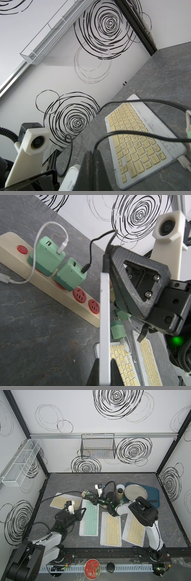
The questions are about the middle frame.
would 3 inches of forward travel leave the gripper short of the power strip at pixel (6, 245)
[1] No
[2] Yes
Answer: [2]
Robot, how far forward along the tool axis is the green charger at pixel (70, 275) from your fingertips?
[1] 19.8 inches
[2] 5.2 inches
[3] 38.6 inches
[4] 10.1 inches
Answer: [2]
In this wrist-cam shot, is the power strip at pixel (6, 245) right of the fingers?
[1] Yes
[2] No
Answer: [2]
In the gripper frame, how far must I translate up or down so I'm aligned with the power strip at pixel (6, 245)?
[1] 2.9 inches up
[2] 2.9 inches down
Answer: [1]
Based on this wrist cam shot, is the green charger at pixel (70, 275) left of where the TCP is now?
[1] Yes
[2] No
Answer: [1]
